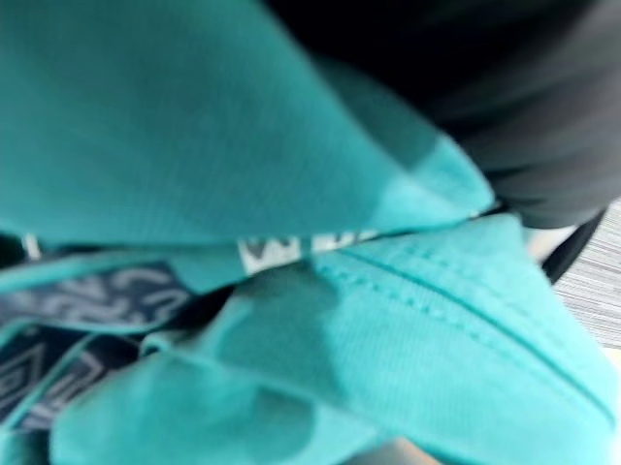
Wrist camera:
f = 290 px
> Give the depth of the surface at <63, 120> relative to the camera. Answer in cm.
Estimated at 4.3 cm.
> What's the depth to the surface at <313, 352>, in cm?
6.0 cm, roughly.
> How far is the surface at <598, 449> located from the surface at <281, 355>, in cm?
That's roughly 7.4 cm.
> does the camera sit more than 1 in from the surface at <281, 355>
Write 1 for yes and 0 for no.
1
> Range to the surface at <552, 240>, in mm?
113 mm, roughly.
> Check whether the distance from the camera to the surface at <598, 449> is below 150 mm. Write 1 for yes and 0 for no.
1
